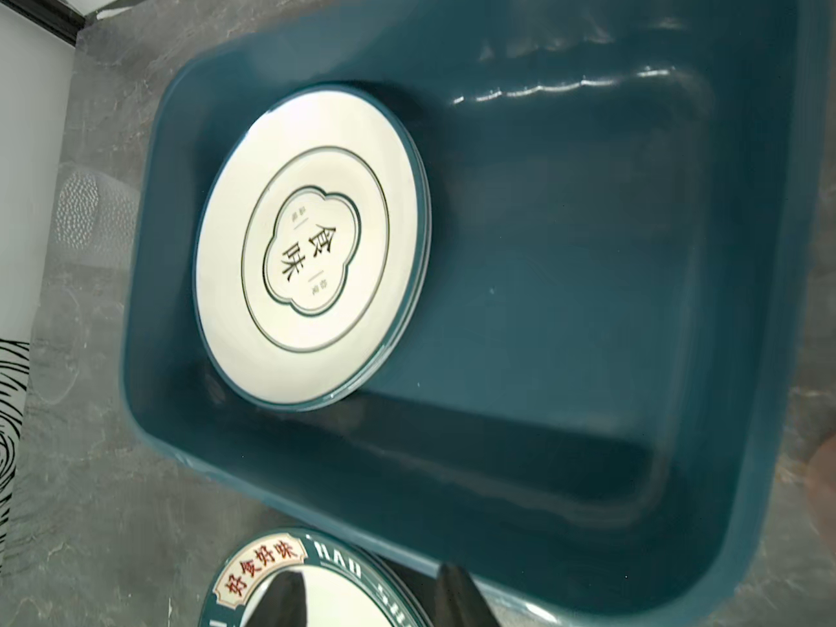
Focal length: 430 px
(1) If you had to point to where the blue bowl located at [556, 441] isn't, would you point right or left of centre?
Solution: left
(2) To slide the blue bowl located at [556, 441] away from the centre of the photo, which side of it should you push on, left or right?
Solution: left
